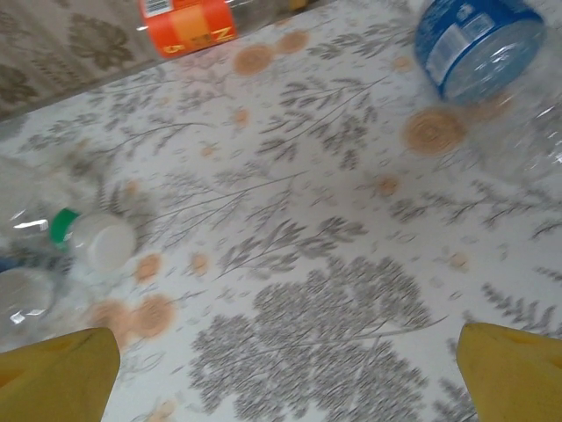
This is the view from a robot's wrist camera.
After a vertical cut through the gripper's center, which piece, right or left, should I keep to hold on to the white cap at pixel (102,241)?
Left.
Turning the camera which way, left or right, would fail to move the green cap at pixel (67,215) toward the centre of the frame?
Right.
If the gripper must move away from the green cap at pixel (67,215), should it shift right or left in this view?
Right.
